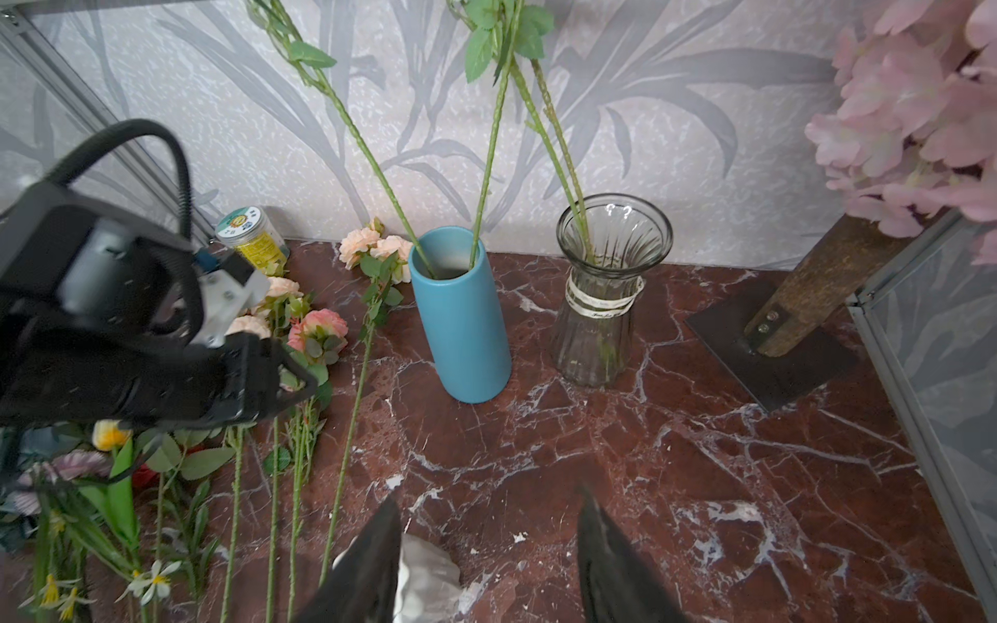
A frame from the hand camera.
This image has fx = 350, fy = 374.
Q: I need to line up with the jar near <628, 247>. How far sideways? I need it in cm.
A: right: 13.7
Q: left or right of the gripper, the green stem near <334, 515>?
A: left
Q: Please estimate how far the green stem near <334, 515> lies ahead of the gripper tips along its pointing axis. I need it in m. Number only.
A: 0.204
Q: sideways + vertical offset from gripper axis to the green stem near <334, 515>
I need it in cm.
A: left: 18.1, then down: 29.1
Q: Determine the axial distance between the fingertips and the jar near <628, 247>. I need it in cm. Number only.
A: 27.6
